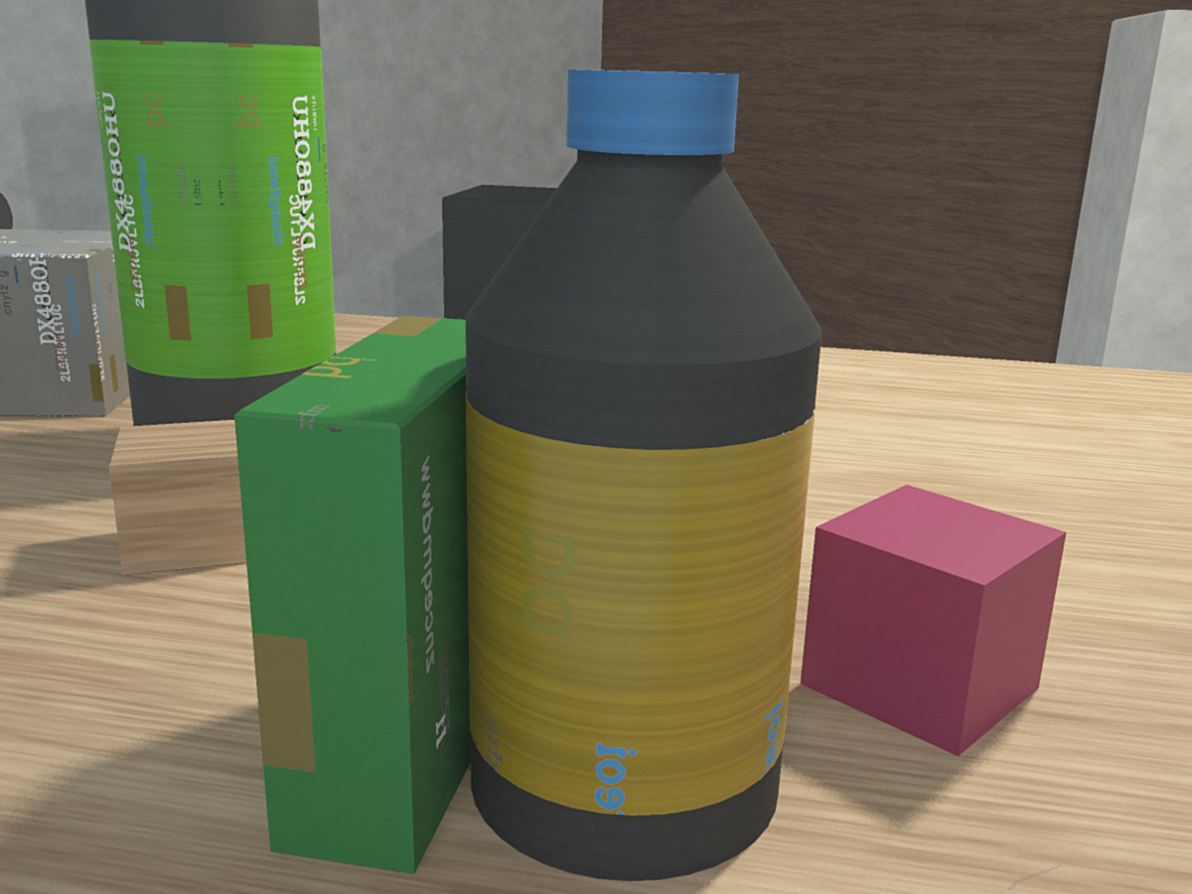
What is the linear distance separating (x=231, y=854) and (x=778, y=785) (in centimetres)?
11.0

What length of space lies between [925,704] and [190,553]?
0.213 metres

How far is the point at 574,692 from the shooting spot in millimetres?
199

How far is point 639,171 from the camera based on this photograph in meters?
0.187

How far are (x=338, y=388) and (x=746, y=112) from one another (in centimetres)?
314.8

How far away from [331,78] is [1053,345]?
6.791ft

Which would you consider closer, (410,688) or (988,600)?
(410,688)

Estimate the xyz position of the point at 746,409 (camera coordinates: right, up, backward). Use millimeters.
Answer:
(25, 6, -185)

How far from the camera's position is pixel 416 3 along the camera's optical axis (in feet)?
10.636

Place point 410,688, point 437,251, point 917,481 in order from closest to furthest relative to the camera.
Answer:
point 410,688, point 917,481, point 437,251

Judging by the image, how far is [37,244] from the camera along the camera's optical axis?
47.0cm

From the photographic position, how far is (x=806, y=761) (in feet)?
0.815

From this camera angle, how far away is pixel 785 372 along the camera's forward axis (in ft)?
0.617

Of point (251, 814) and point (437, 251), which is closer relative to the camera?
point (251, 814)

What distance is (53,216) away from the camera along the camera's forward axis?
9.304 ft

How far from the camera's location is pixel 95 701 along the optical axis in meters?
0.264

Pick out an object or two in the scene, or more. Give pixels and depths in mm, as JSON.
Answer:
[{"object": "cube", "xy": [177, 497], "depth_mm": 325}, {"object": "bottle", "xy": [636, 497], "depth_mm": 185}]

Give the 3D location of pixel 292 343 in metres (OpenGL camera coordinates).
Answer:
(-0.108, 0.037, -0.395)
